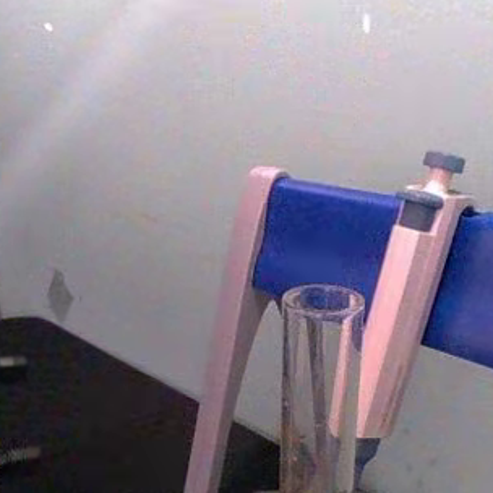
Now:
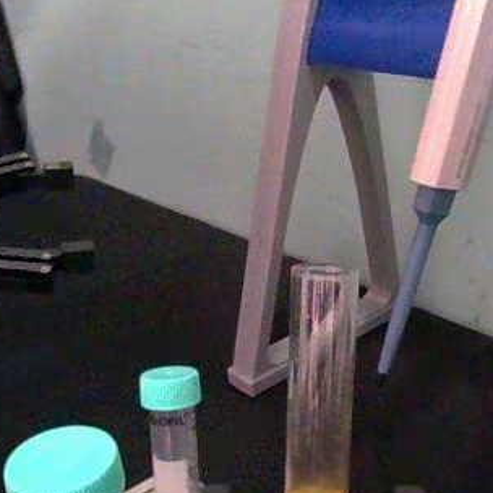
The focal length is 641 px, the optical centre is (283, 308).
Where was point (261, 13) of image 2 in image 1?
[218, 203]
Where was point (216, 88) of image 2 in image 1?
[174, 260]
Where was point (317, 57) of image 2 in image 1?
[262, 281]
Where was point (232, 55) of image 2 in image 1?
[190, 234]
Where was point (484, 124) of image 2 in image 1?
[406, 378]
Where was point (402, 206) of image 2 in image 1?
hidden
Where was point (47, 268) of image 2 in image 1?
out of view
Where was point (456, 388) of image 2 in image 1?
out of view
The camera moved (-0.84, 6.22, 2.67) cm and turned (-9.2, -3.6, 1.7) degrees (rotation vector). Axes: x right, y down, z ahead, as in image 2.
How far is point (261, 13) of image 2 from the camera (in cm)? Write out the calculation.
Match in image 1: (218, 203)
Lens distortion: small
With the camera's turn undone = (218, 203) rotated by (9.2, 3.6, -1.7) degrees = (252, 96)
Disparity in y = 96 - 13 = 83 px
Pixels from centre = 96 - 308 = -212 px
Depth = (focal length * move down - pixels from centre * move ahead) / disparity = (641 * 6.22 - (-212) * 2.67) / 83 = (3987.02 - (-566.04)) / 83 = 4553.06 / 83 = 54.9 cm
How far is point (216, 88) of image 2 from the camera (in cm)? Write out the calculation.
Match in image 1: (174, 260)
Lens distortion: small
With the camera's turn undone = (174, 260) rotated by (9.2, 3.6, -1.7) degrees = (210, 158)
Disparity in y = 158 - 88 = 70 px
Pixels from centre = 158 - 308 = -150 px
Depth = (focal length * move down - pixels from centre * move ahead) / disparity = (641 * 6.22 - (-150) * 2.67) / 70 = (3987.02 - (-400.5)) / 70 = 4387.52 / 70 = 62.7 cm
